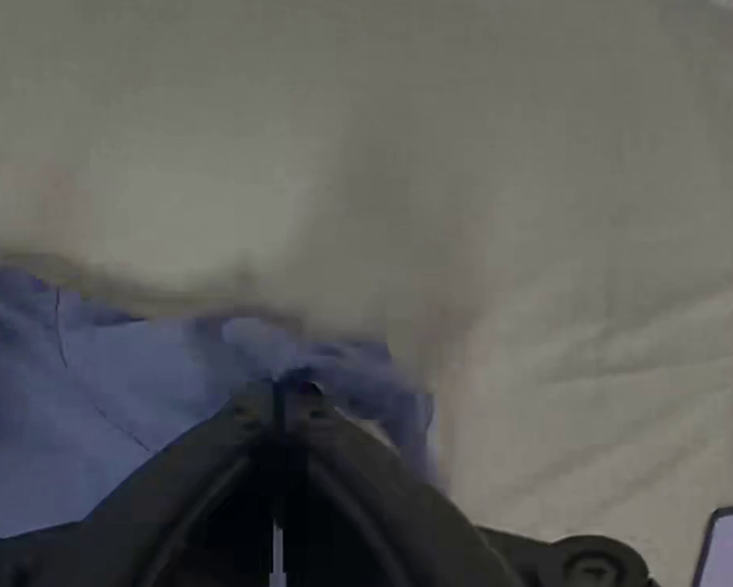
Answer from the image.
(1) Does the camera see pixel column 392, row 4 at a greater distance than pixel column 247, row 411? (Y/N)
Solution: Y
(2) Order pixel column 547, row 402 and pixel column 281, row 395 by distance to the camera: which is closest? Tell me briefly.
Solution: That would be pixel column 281, row 395.
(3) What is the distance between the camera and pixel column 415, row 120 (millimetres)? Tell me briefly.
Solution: About 348mm.
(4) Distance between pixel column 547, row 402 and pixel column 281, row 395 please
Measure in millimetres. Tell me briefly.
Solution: I get 254mm.
